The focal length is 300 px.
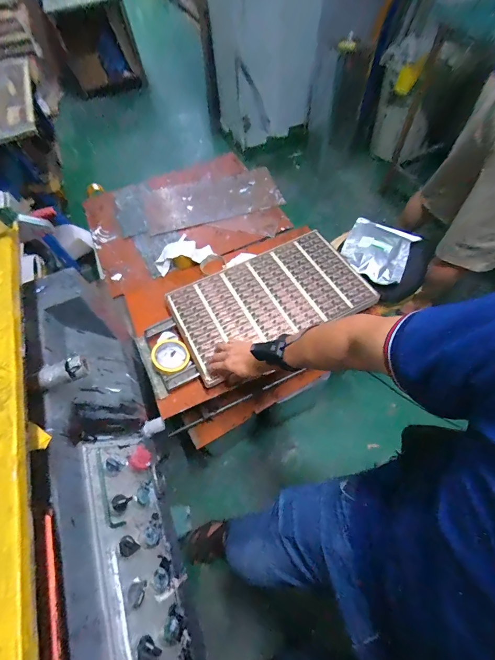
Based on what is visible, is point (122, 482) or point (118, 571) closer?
point (118, 571)

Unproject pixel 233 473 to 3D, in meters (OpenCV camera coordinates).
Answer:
(-0.060, 0.600, 1.246)

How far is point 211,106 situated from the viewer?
216.1 centimetres

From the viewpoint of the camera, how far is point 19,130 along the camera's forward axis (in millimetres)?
971

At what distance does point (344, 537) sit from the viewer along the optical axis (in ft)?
1.524

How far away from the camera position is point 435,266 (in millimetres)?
1156

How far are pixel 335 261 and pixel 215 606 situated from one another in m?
1.178

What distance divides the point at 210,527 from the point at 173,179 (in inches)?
53.49

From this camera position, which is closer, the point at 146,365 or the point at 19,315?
the point at 19,315

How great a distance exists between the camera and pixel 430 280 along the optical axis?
4.011ft

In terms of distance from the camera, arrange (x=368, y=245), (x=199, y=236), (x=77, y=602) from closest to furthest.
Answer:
(x=77, y=602) < (x=368, y=245) < (x=199, y=236)

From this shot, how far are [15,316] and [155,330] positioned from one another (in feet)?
1.533

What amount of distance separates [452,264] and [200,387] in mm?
1067

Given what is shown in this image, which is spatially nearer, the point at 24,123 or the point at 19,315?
the point at 19,315

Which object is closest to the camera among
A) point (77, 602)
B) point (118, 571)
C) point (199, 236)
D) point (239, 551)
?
point (77, 602)

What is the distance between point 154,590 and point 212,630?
78.1 centimetres

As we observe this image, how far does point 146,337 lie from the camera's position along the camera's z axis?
81.7 centimetres

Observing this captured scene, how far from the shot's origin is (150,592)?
0.428 metres

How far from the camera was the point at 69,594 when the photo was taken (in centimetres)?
33.7

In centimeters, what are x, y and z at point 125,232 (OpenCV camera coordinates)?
(-45.5, -36.5, 111.1)

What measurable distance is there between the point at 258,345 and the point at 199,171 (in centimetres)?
96.7

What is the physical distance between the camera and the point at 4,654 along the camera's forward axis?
0.667ft

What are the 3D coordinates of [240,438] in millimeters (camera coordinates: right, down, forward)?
(-30, 465, 1272)
